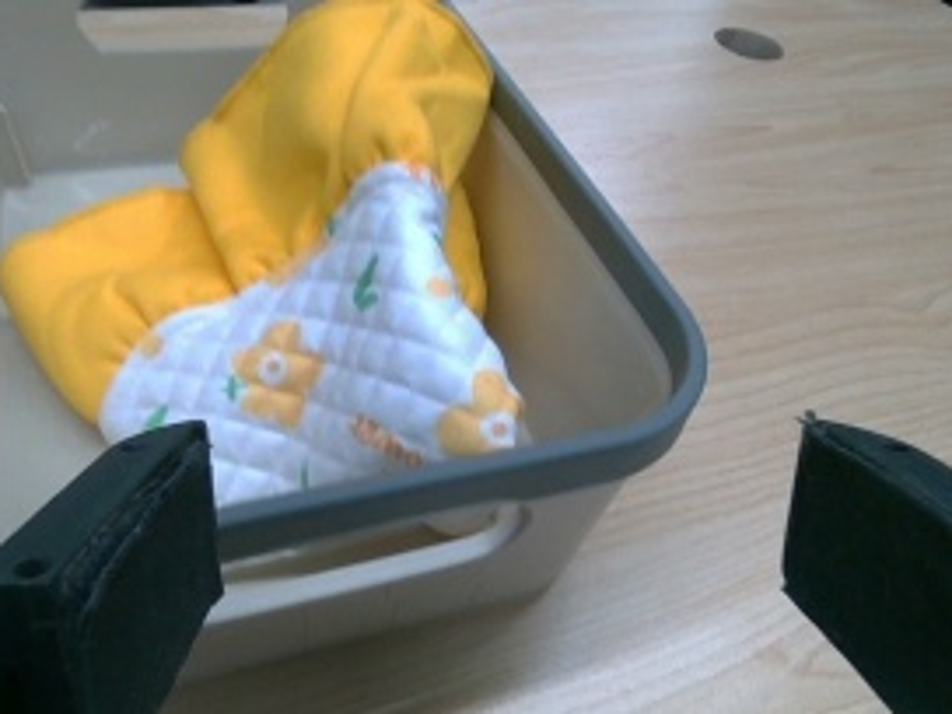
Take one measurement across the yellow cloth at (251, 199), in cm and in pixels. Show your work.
True span: about 16.3 cm
Edges: (0, 271), (475, 137)
Apparent span = sqrt((475 - 0)^2 + (271 - 137)^2) = 494 px
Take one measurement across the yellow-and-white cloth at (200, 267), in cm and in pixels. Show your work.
True span: about 15.3 cm
Edges: (8, 305), (468, 215)
Apparent span = sqrt((468 - 8)^2 + (305 - 215)^2) = 469 px
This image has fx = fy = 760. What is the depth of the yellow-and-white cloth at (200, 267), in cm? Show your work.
Depth = focal length * true span / apparent span = 760 * 15.3 / 469 = 24.8 cm
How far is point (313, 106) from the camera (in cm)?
22.9
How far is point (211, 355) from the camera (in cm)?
22.5
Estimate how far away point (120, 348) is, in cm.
23.0
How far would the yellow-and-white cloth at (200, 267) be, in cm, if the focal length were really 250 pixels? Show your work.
Depth = focal length * true span / apparent span = 250 * 15.3 / 469 = 8.2 cm
